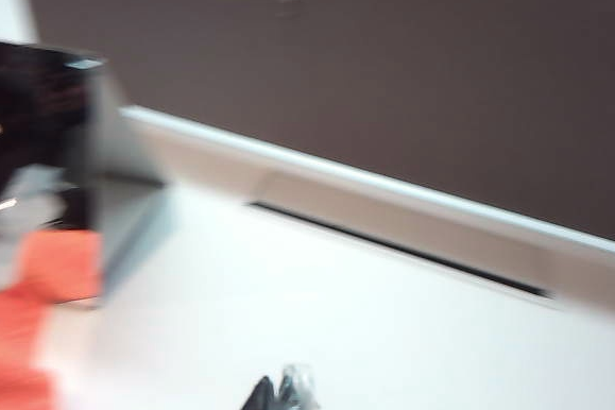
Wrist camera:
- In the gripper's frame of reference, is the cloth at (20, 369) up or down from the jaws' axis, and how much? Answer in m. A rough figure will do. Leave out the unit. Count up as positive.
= -0.21
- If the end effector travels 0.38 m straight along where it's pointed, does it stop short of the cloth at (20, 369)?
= nope
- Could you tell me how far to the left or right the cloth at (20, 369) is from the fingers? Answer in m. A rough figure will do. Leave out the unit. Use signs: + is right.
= -0.21
